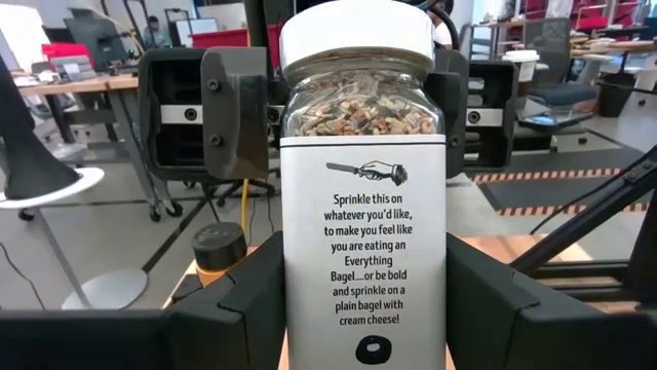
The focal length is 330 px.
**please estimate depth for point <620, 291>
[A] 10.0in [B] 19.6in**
[B] 19.6in

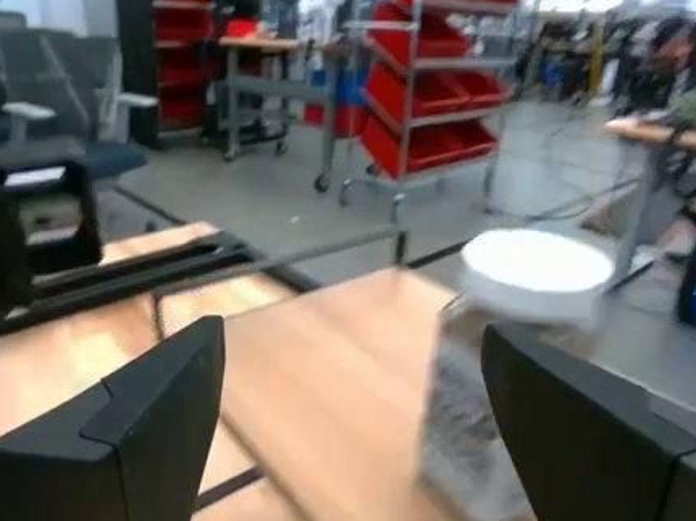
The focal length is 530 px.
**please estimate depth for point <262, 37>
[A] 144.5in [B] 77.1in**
[A] 144.5in

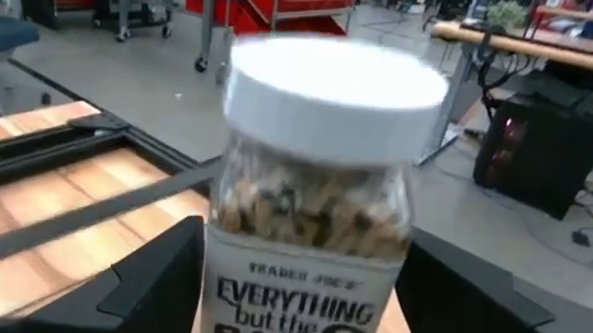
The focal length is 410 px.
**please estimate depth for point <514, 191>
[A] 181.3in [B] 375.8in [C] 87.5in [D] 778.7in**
[C] 87.5in

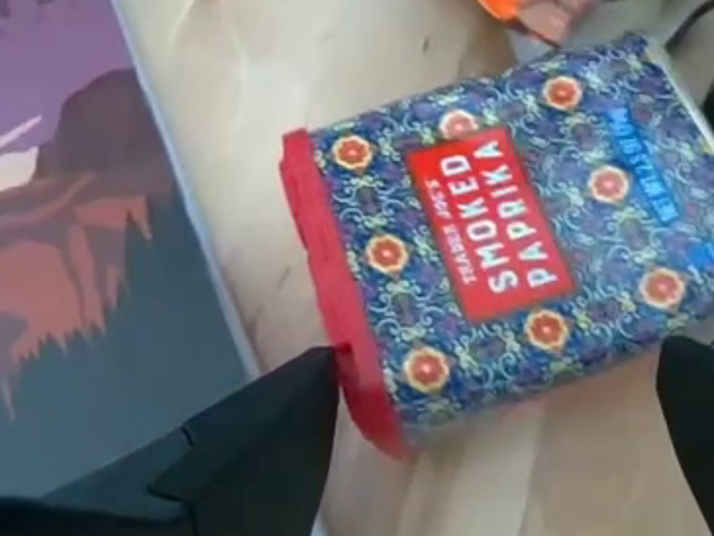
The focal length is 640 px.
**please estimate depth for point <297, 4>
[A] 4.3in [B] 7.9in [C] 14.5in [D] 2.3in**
[B] 7.9in

